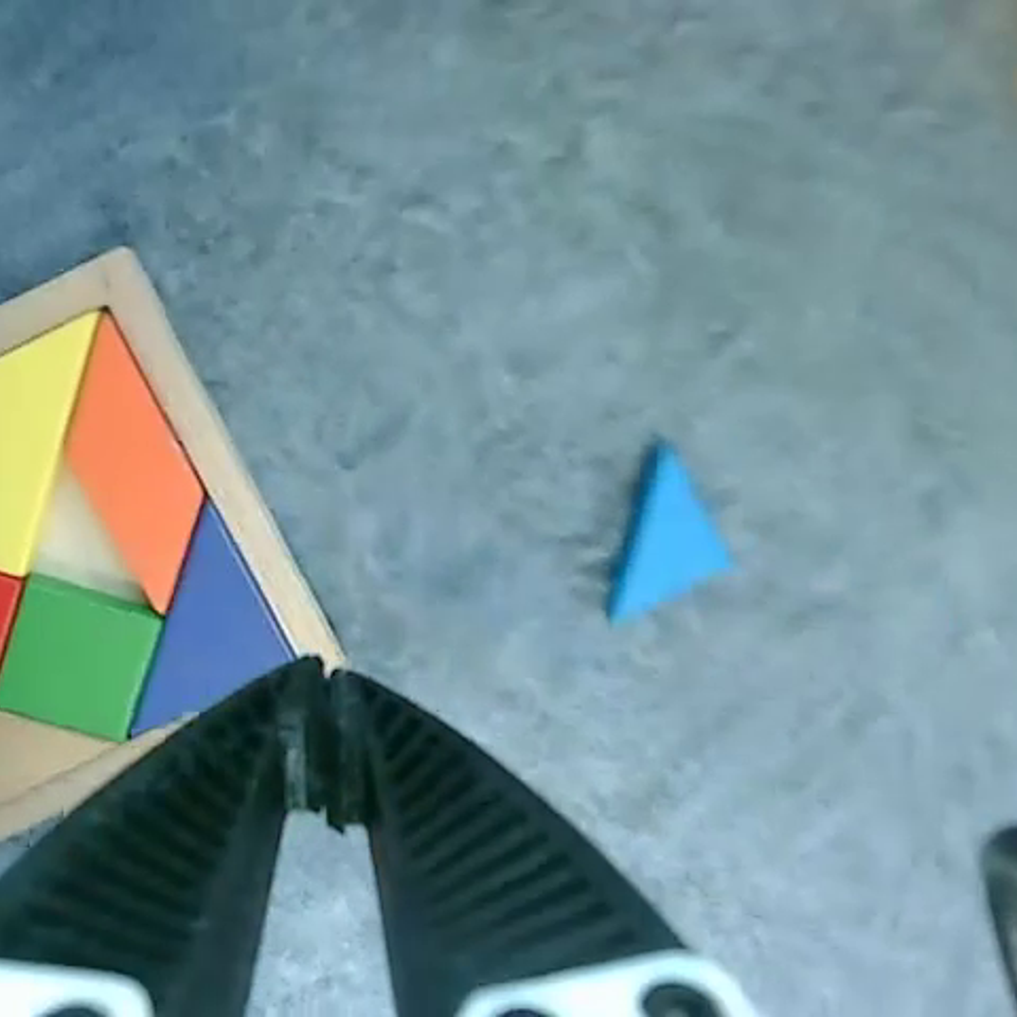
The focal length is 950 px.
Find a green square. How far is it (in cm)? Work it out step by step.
Location: (75, 657)
Endpoints: (60, 725), (98, 592)
Size in the image = sqrt((98 - 60)^2 + (725 - 592)^2) = 138 px
Physical size: about 3.7 cm
Distance from the camera = focal length * physical size / size in the image = 950 * 3.7 / 138 = 25.5 cm
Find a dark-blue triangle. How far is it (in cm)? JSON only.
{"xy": [208, 626], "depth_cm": 24.3}
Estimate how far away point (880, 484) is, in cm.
25.3
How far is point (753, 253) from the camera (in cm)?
23.8
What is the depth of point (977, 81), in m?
0.233
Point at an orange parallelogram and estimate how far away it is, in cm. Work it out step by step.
Location: (132, 467)
Endpoints: (84, 488), (177, 438)
Size in the image = sqrt((177 - 84)^2 + (488 - 438)^2) = 106 px
Physical size: about 2.6 cm
Distance from the camera = focal length * physical size / size in the image = 950 * 2.6 / 106 = 23.3 cm
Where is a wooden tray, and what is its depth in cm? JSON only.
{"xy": [225, 475], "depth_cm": 23.6}
